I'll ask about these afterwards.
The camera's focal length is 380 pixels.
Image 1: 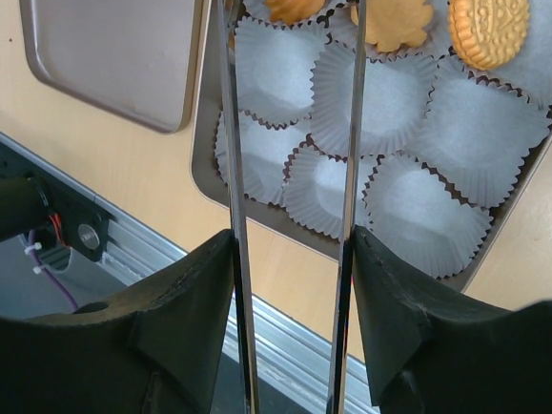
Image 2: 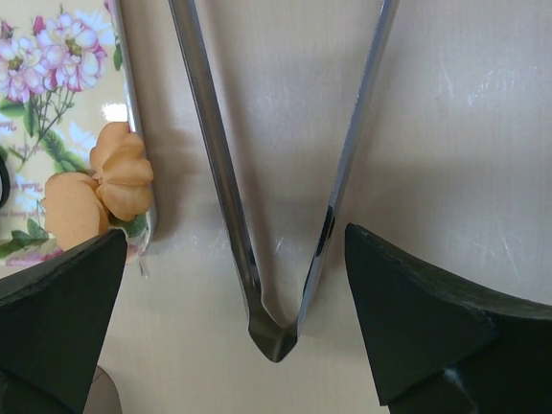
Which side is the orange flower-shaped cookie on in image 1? right
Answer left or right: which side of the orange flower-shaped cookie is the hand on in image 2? right
